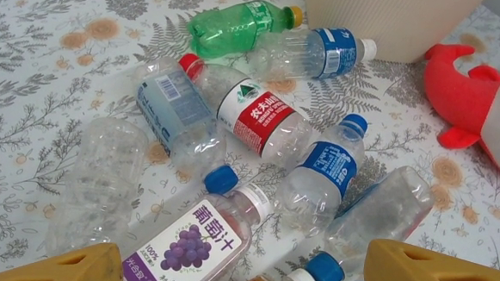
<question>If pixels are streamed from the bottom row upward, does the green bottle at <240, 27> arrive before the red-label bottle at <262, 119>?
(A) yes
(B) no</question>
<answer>(B) no</answer>
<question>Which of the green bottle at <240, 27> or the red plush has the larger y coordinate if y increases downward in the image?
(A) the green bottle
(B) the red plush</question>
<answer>(B) the red plush</answer>
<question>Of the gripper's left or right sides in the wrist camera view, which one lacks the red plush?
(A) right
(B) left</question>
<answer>(B) left</answer>
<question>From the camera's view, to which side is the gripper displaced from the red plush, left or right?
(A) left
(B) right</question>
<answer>(A) left</answer>
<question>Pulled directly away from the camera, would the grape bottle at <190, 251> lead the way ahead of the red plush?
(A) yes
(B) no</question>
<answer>(B) no</answer>
